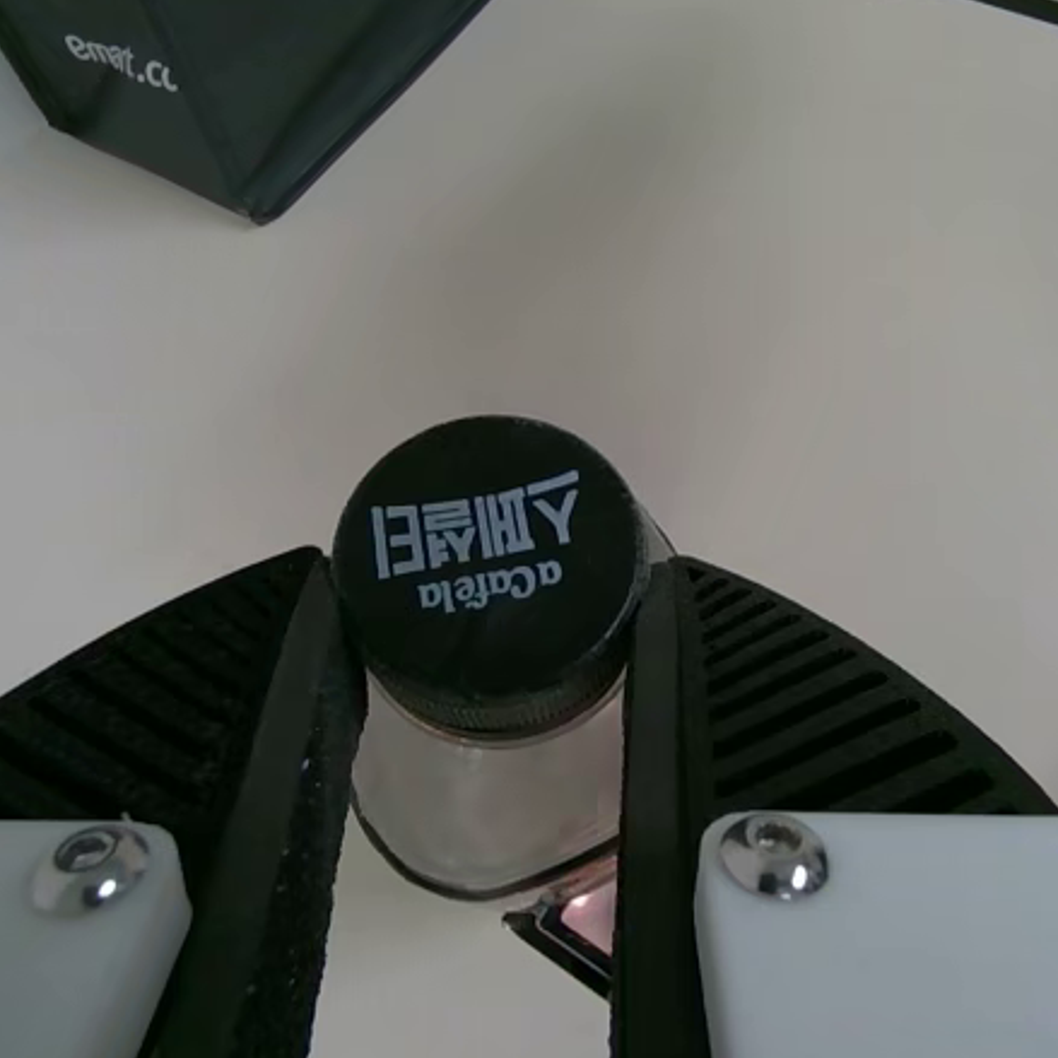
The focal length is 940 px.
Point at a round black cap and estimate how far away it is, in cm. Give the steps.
Location: (492, 567)
Endpoints: (490, 418), (490, 736)
Span in pixels = 736 - 418 = 318 px
Physical span ~ 4.1 cm
Depth = focal length * physical span / span in pixels = 940 * 4.1 / 318 = 12.1 cm
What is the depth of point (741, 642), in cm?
10.5
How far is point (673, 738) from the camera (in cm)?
9.1
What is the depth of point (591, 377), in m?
0.356
